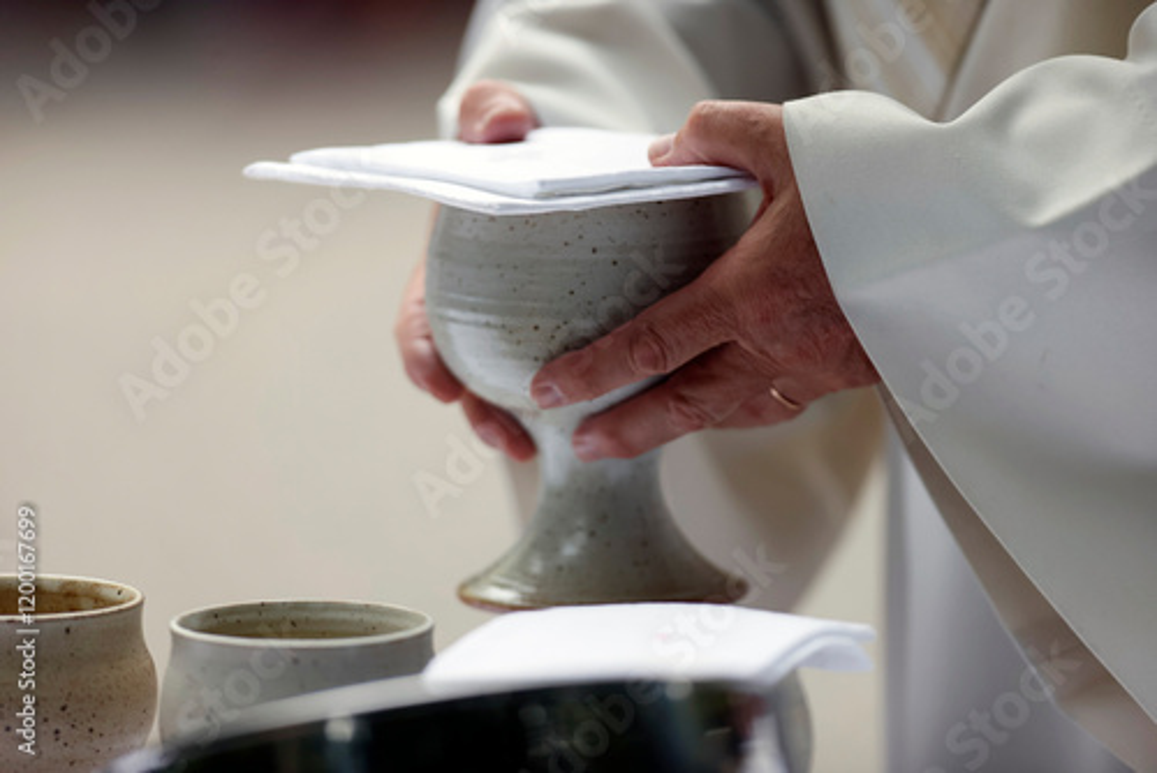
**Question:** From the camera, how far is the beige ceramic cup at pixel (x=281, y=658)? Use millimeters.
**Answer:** Around 806 millimeters.

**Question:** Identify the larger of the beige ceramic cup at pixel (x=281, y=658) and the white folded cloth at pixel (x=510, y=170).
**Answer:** The white folded cloth.

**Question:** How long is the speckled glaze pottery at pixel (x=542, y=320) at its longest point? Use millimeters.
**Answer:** Around 157 millimeters.

